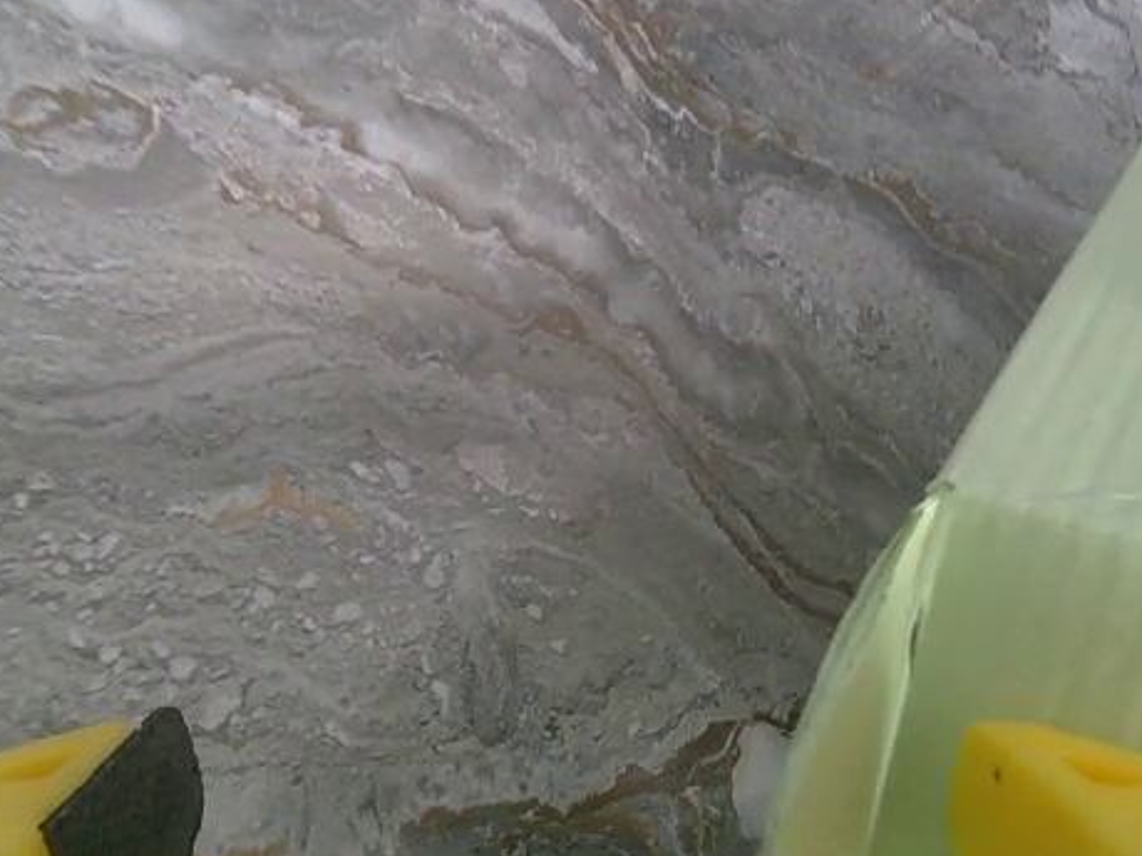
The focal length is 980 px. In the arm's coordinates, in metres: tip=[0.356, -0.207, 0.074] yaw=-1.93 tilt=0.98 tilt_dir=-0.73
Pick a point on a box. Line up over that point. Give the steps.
Box: pixel (1135, 509)
Where the gripper would land: (374, 806)
Gap right in the image ≈ 0.039 m
Gap up in the image ≈ 0.022 m
Image right, in the arm's axes = (cos(yaw), sin(yaw)) = (cos(-1.93), sin(-1.93)) = (-0.352, -0.936)
Image up, in the arm's axes = (-sin(yaw), cos(yaw)) = (0.936, -0.352)
Move = gap right * image right + gap up * image up = 0.039 * (-0.352, -0.936) + 0.022 * (0.936, -0.352) = (0.007, -0.044) m
New position = tip + move = (0.356, -0.207) + (0.007, -0.044) = (0.363, -0.251) m
Distance to move = sqrt(0.007^2 + (-0.044)^2) = 0.045 m
Lined up before moving (within 0.02 m)? 0.045 >= 0.02, so no
